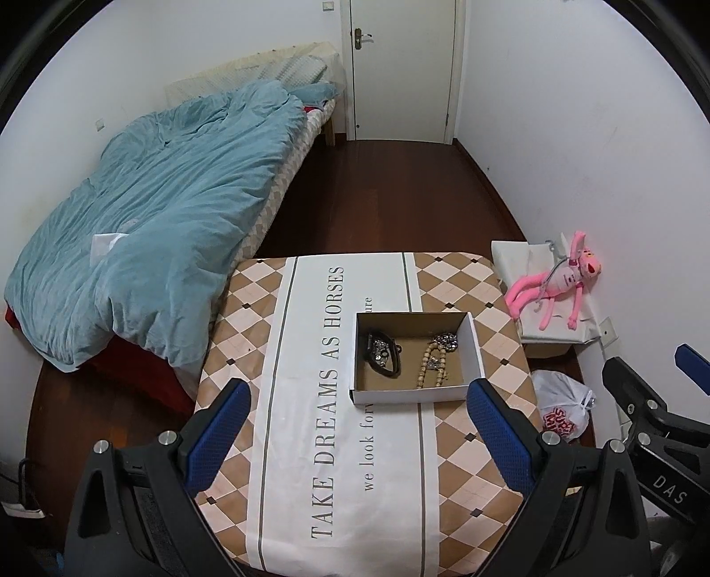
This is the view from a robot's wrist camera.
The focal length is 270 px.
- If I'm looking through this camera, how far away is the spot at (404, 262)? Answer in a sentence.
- Its depth is about 546 mm.
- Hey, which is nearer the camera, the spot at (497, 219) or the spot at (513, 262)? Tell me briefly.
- Going with the spot at (513, 262).
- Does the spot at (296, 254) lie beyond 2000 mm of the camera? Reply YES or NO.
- NO.
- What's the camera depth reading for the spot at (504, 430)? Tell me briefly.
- Approximately 75 mm.
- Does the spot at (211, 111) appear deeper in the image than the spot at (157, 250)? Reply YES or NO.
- YES.
